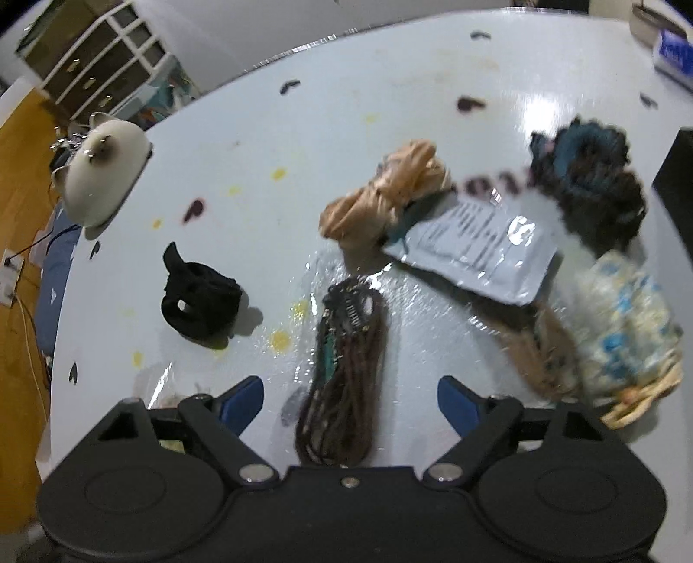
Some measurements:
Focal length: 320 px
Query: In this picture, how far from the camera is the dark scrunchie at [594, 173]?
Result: 142 millimeters.
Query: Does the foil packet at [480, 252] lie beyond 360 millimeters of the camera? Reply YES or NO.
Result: NO.
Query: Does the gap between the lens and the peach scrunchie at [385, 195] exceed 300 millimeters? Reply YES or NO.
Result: NO.
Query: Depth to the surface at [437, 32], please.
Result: 307 millimeters.
